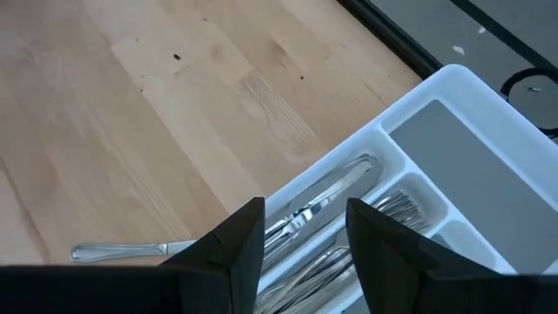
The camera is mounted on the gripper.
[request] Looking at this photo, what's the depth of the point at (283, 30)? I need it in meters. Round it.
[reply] 0.40 meters.
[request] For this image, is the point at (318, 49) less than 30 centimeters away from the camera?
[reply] Nope.
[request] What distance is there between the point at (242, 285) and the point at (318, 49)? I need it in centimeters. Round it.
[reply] 37 centimeters.
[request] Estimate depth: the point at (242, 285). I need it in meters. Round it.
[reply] 0.07 meters.
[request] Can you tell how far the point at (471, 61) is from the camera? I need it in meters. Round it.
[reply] 1.37 meters.
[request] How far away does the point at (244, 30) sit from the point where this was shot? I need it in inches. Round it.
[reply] 16 inches.
